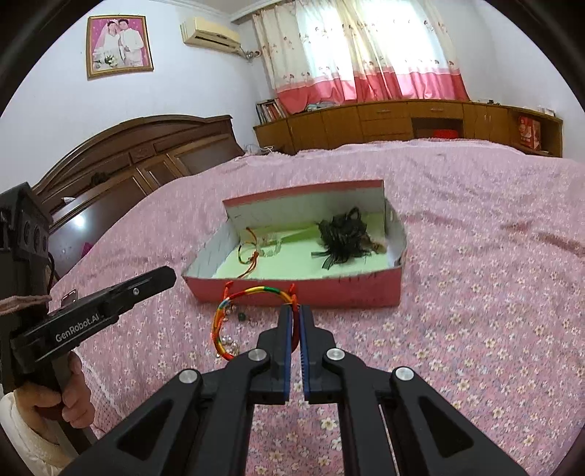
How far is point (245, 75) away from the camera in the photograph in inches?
77.67

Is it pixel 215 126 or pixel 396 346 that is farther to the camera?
pixel 215 126

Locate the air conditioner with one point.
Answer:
(212, 34)

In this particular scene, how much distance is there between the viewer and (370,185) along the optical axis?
296mm

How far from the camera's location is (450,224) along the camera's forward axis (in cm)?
28.0

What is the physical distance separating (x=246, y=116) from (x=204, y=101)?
654mm

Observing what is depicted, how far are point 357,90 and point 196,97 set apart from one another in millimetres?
1636

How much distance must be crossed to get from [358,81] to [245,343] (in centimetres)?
262.0

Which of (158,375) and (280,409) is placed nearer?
(280,409)

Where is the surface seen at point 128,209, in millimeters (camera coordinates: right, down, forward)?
(-826, -227, 885)

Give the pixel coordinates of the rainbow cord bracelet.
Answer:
(252, 293)

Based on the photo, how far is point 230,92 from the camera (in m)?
1.788

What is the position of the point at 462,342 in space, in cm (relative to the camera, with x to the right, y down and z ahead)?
(15.1, 7.9, 14.8)

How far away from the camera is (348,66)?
1731mm

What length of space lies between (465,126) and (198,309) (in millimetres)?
2508

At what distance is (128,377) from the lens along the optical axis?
20.3 cm

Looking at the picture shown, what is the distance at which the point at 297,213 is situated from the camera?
36.4cm

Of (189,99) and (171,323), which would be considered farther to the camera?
(189,99)

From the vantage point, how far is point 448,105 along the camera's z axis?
140.6cm
